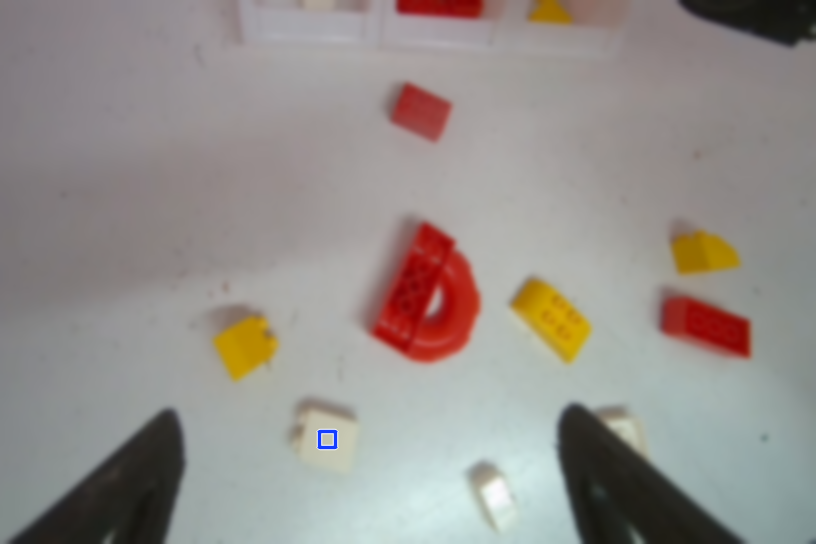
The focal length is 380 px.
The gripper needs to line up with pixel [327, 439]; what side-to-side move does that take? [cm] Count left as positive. 2.6
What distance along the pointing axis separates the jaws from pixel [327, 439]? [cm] 11.0
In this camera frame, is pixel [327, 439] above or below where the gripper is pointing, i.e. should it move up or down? down
